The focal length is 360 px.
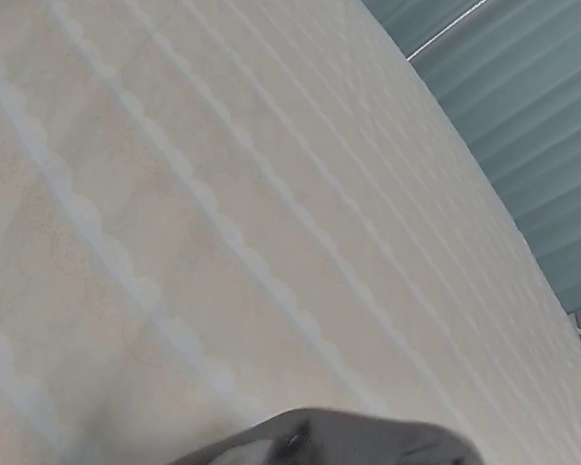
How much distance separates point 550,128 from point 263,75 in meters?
1.263

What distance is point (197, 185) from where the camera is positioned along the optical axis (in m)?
0.247

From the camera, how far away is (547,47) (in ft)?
3.360

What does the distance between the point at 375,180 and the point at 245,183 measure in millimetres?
211

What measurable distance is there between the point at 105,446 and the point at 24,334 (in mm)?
61

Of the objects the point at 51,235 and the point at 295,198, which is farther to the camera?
the point at 295,198

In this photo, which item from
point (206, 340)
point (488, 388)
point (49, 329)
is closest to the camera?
point (49, 329)

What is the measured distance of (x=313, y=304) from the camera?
0.264 metres

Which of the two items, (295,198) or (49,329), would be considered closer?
(49,329)

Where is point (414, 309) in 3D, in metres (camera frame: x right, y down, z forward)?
(0.128, 0.079, 0.353)

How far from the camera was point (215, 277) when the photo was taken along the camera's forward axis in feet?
0.727

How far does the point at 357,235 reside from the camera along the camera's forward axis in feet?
1.148

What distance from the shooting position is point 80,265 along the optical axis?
17.2 cm

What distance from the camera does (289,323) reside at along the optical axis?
241 mm

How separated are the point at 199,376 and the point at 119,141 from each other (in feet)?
0.497

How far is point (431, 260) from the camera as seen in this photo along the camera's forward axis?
1.434 ft

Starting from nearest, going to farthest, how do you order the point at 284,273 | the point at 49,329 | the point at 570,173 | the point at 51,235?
the point at 49,329
the point at 51,235
the point at 284,273
the point at 570,173

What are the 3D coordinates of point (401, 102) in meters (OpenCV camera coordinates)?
(0.222, -0.272, 0.703)

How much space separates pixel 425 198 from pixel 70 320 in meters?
0.494

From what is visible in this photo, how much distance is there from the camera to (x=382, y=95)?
25.14 inches

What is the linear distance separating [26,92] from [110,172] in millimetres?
75

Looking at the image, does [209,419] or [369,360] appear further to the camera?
[369,360]

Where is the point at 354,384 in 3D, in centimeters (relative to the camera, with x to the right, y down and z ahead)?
(4.6, 11.2, 25.0)
